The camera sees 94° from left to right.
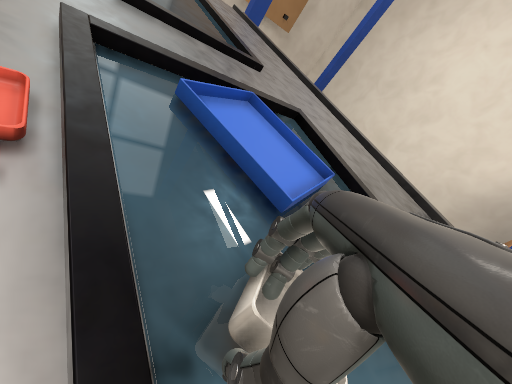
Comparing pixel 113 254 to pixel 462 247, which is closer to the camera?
pixel 462 247

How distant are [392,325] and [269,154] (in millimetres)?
404

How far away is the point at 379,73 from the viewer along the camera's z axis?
5134 mm

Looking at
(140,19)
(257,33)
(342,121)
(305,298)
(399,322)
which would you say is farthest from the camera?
(257,33)

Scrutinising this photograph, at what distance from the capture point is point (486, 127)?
3.876 m

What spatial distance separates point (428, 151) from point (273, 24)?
4071mm

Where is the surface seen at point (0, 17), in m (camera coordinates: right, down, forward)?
(-0.326, -0.223, 0.302)

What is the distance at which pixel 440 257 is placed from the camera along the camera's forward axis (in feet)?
0.202

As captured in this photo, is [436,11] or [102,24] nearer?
[102,24]

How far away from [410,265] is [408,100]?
5827 mm

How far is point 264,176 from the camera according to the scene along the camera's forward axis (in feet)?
1.151

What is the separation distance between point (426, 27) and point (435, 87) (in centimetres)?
121.7

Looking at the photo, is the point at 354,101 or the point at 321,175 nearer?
the point at 321,175

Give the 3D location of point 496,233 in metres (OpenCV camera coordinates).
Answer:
(3.813, 0.658, 3.752)

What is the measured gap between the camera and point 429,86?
4464 mm

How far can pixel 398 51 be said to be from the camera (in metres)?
4.873

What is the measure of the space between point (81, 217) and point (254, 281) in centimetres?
14.1

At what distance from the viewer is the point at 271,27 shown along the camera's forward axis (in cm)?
509.8

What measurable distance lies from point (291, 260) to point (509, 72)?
561.4cm

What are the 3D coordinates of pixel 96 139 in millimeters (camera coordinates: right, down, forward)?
(-150, -49, 222)

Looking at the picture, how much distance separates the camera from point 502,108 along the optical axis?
3.749 meters

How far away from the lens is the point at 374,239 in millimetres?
81

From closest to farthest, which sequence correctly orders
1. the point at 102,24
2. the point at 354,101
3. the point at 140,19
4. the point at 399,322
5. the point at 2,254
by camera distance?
1. the point at 399,322
2. the point at 2,254
3. the point at 102,24
4. the point at 140,19
5. the point at 354,101
